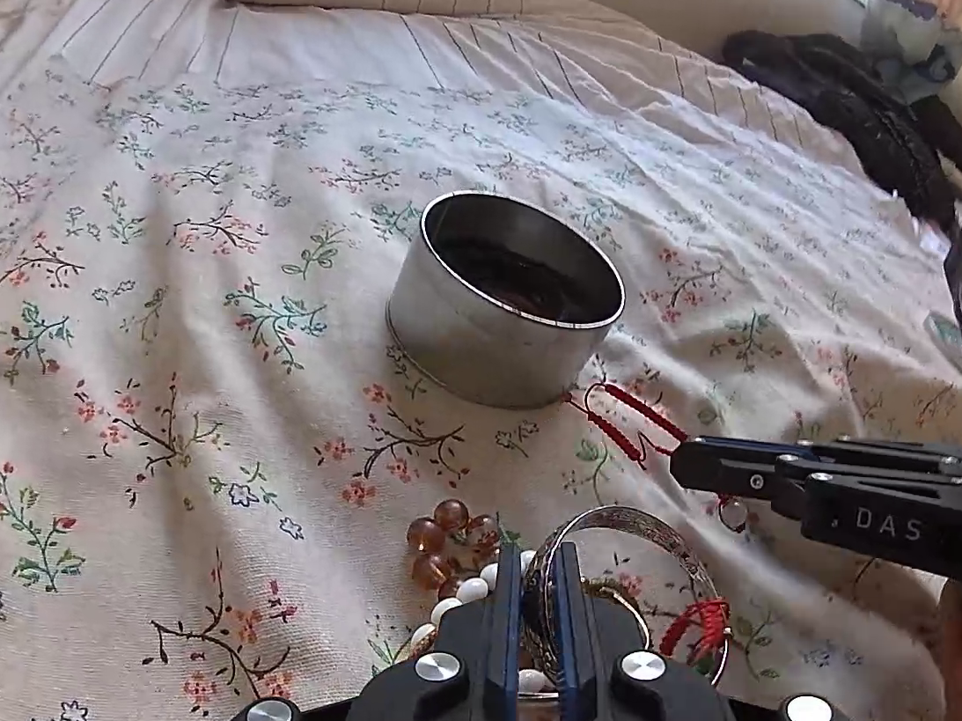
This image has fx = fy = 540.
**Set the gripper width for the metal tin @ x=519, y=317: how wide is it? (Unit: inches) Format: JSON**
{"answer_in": 3.4}

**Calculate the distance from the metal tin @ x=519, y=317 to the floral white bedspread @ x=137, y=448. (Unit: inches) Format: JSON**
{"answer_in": 6.0}

